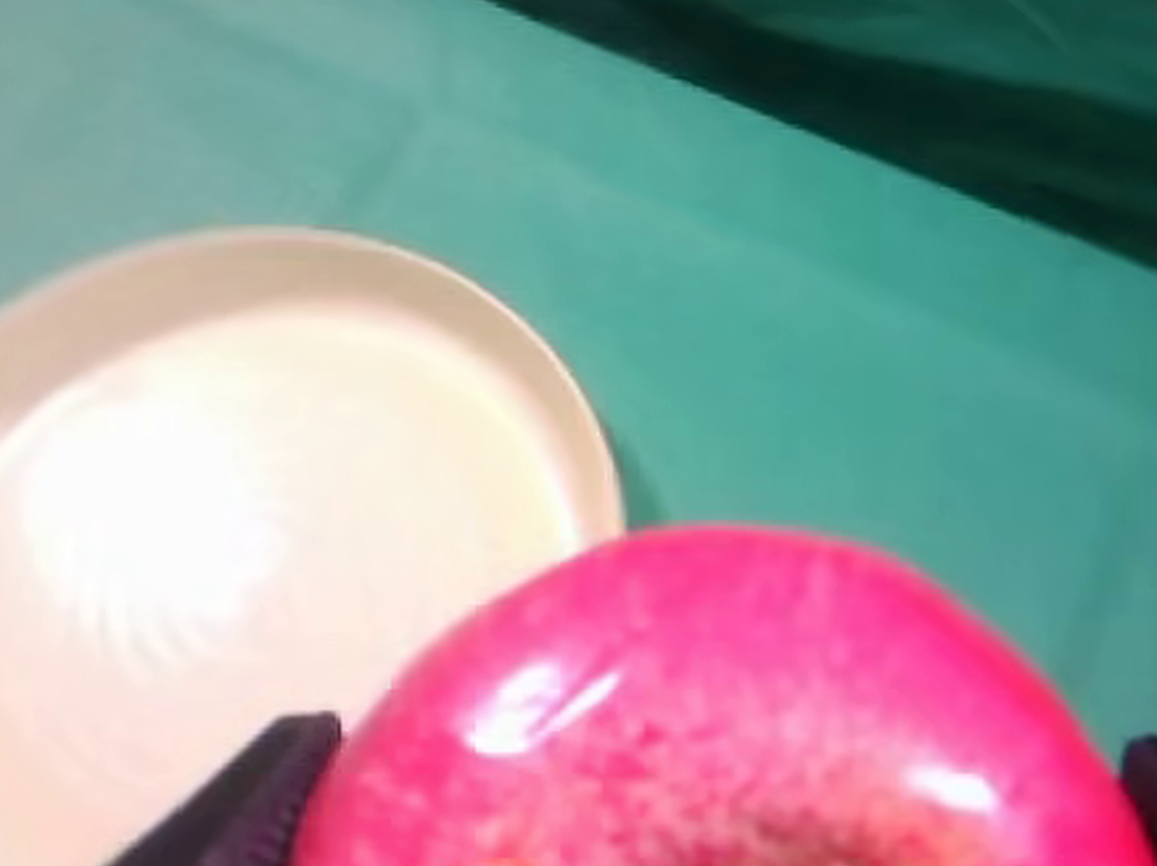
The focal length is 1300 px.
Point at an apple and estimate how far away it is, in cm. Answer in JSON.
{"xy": [719, 822], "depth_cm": 8.6}
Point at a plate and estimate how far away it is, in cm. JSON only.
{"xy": [196, 489], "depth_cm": 32.6}
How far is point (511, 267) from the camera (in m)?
0.363
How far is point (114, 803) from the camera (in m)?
0.287
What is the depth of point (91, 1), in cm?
41.4
